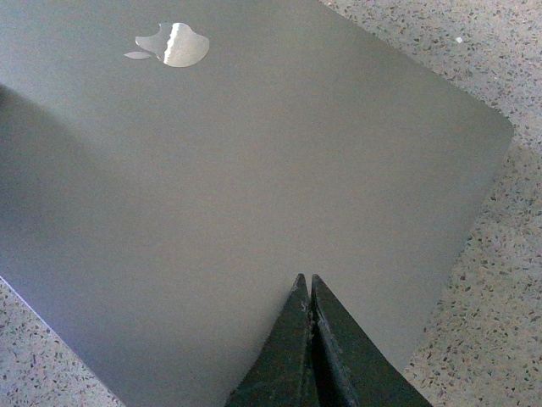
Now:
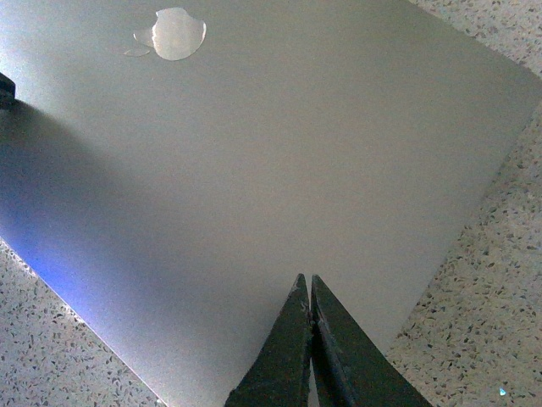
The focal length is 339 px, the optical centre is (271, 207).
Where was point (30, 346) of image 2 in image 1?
[32, 365]
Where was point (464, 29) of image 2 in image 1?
[442, 71]
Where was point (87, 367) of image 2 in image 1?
[88, 386]
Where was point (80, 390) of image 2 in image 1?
out of view
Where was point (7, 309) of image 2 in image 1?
[10, 329]
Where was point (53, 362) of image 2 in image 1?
[55, 381]
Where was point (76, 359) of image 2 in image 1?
[77, 378]
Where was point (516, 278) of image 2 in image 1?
[489, 301]
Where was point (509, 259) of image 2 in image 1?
[483, 284]
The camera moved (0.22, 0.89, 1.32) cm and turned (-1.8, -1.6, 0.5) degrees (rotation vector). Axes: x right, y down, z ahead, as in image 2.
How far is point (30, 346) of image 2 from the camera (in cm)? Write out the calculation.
Same point in image 1: (32, 365)
Lens distortion: small
Without the rotation = (32, 365) rotated by (1.8, 1.6, -0.5) degrees = (50, 351)
Shift in x = 50 - 30 = 20 px
Pixels from centre = 50 - 271 = -221 px
Depth = (focal length * move right - pixels from centre * move ahead) / shift = (339 * 0.22 - (-221) * 1.32) / 20 = (74.58 - (-291.72)) / 20 = 366.3 / 20 = 18.3 cm
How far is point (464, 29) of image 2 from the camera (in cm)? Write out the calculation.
Same point in image 1: (442, 71)
Lens distortion: small
Without the rotation = (442, 71) rotated by (1.8, 1.6, -0.5) degrees = (455, 55)
Shift in y = 55 - 29 = 26 px
Pixels from centre = 55 - 207 = -152 px
Depth = (focal length * move down - pixels from centre * move ahead) / shift = (339 * 0.89 - (-152) * 1.32) / 26 = (301.71 - (-200.64)) / 26 = 502.35 / 26 = 19.3 cm
